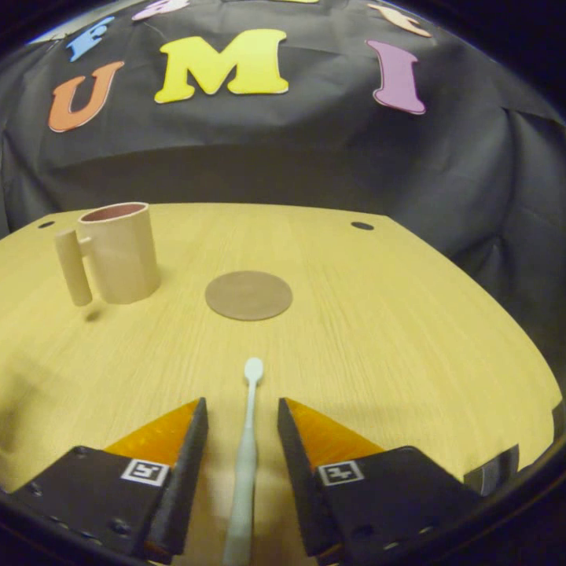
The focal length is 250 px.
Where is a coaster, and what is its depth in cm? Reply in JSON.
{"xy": [248, 295], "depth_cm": 25.1}
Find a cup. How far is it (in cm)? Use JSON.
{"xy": [119, 251], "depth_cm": 19.9}
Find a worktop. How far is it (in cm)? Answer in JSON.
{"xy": [386, 331], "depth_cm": 20.3}
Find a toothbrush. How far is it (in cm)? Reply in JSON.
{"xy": [244, 464], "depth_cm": 10.4}
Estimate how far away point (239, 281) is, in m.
0.275
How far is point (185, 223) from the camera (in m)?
0.474
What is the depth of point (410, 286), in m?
0.274
